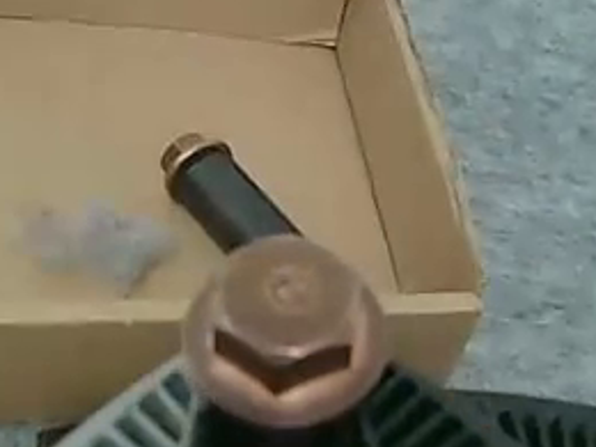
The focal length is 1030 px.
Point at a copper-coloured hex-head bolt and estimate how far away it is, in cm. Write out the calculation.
Position in the image: (285, 328)
Edge pixels: (213, 280), (359, 395)
Size in pixels = √((359 - 213)² + (395 - 280)²) = 186 px
True size ≈ 2.1 cm
Depth = focal length × true size / size in pixels = 1030 × 2.1 / 186 = 11.6 cm
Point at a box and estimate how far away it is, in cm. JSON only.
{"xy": [67, 33], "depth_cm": 34.3}
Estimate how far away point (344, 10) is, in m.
0.36
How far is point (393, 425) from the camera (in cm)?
11.1
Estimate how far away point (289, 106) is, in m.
0.34
